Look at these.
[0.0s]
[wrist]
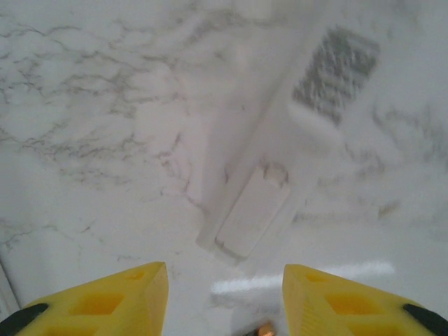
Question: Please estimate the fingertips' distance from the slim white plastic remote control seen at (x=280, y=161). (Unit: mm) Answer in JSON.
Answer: {"result_mm": 90}

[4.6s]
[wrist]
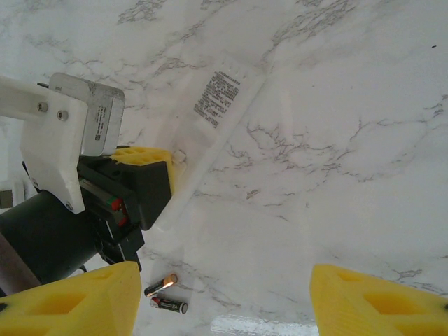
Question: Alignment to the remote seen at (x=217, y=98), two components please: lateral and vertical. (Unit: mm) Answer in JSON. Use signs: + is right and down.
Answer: {"right_mm": -8, "down_mm": -28}

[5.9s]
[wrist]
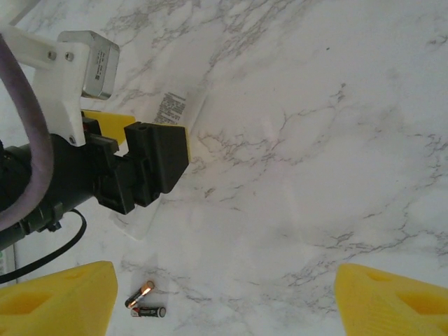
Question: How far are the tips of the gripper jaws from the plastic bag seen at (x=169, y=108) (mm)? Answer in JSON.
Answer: {"result_mm": 225}

